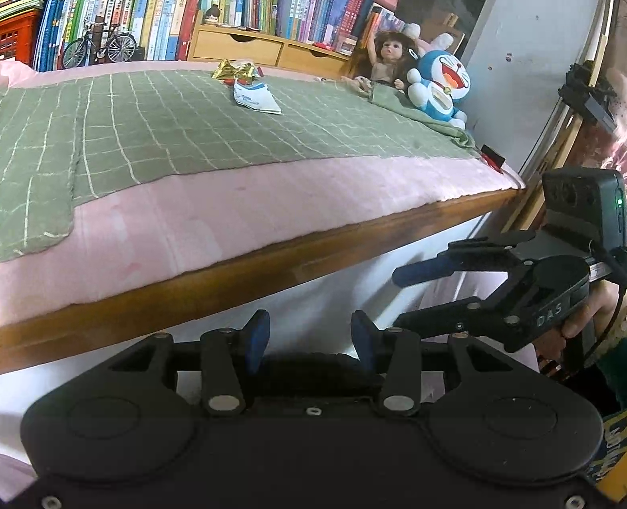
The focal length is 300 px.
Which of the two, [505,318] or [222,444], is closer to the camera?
[222,444]

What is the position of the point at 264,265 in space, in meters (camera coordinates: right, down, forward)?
(-0.028, 0.006, 0.169)

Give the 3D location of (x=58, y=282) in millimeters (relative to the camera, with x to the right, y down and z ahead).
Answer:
(-117, 14, 99)

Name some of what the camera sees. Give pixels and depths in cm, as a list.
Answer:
- model bicycle [100,43]: 36.8 cm
- doll [385,59]: 70.0 cm
- crumpled wrapper [233,69]: 41.4 cm
- bookshelf [251,13]: 57.1 cm
- plush toy [441,86]: 65.0 cm
- flat packet [255,99]: 35.7 cm

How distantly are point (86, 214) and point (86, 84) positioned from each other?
32.3cm

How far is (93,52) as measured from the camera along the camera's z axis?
0.372 m

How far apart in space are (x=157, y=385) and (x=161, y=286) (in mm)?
79

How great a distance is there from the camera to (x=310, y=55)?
2.291 feet

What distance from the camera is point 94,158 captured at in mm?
165

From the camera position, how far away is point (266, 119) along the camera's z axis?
0.315 m

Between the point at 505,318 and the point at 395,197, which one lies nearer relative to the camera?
the point at 505,318

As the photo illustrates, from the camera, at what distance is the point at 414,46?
67.0cm

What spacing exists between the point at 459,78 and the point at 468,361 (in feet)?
2.762

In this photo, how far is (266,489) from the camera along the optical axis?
0.036 metres

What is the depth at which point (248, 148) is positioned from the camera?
0.242 meters

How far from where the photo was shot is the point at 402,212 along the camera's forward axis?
0.262m

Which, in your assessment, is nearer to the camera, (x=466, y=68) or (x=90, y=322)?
(x=90, y=322)

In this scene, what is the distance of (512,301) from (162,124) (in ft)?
1.013
